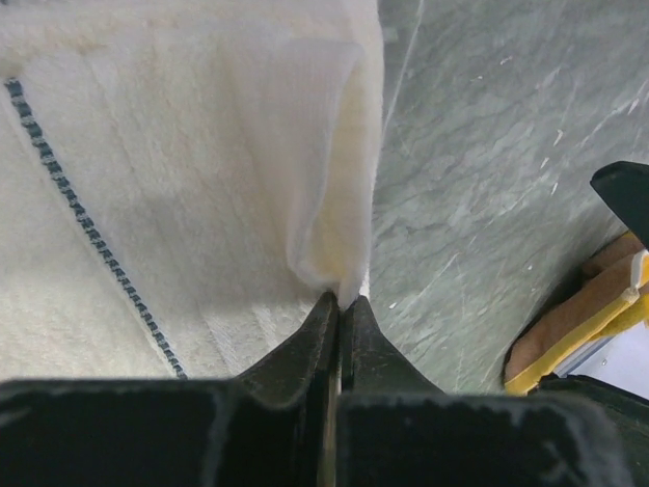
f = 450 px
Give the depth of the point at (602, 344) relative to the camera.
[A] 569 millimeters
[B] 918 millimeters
A
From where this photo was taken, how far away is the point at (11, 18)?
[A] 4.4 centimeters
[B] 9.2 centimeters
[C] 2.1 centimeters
B
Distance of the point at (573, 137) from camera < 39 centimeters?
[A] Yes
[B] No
A
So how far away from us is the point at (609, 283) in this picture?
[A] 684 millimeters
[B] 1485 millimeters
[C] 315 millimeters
C
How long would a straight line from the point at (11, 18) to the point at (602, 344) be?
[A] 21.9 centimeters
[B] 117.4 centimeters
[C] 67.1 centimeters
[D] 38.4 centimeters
C
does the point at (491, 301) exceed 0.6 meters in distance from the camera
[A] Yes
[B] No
B
